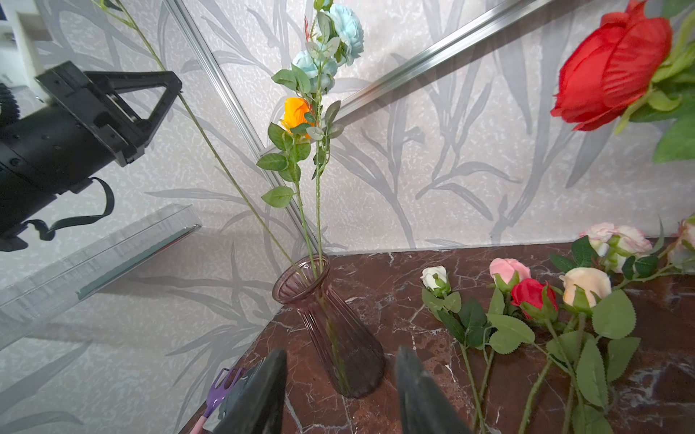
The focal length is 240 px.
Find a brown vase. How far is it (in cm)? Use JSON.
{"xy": [348, 348], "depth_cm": 38.0}
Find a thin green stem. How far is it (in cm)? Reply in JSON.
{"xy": [479, 412], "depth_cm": 30.8}
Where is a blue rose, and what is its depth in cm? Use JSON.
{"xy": [346, 21], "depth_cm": 33.5}
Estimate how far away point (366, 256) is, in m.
0.75
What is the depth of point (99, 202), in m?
0.55
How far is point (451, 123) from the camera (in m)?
0.49
